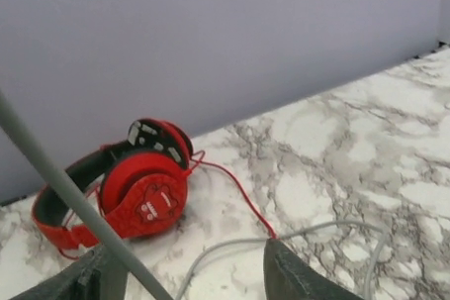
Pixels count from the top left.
Query: After going 0.1 metres forward, am I still short of the red-and-black headphones? Answer in JSON.
Result: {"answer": true}
Query: Quick one: lateral offset from the jaws to the red-and-black headphones in m? No need to be exact. Answer in JSON. Positive means right.
Result: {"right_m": -0.06}
